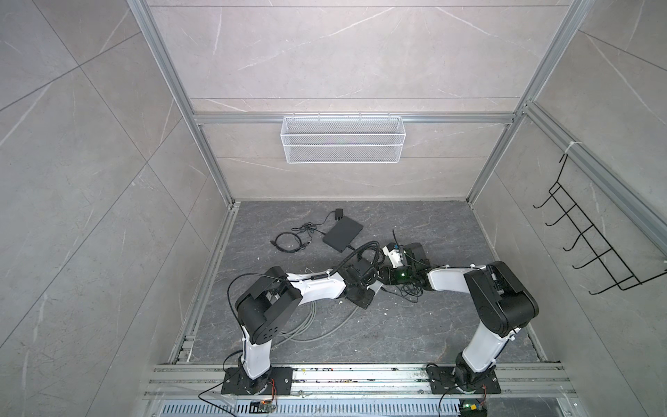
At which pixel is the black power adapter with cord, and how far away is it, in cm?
(339, 213), 117.2 cm
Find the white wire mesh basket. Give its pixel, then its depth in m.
(365, 141), 0.909 m
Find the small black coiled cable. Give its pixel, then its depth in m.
(274, 242), 1.066 m
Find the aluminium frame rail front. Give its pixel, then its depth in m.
(534, 378), 0.765 m
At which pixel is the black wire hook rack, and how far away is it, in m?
(558, 191), 0.776 m
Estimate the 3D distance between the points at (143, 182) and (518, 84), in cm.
124.2
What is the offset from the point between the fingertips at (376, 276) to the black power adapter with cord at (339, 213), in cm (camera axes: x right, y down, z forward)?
-13.9, -24.5, 21.4
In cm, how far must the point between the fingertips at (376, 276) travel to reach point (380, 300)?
8.8
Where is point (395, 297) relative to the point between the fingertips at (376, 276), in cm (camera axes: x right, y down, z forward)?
6.4, 7.0, -3.9
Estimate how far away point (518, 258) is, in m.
0.974
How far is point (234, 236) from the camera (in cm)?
110.2
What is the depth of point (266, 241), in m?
1.081
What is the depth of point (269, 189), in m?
1.225
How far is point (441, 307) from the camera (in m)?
0.900
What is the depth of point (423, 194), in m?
1.258
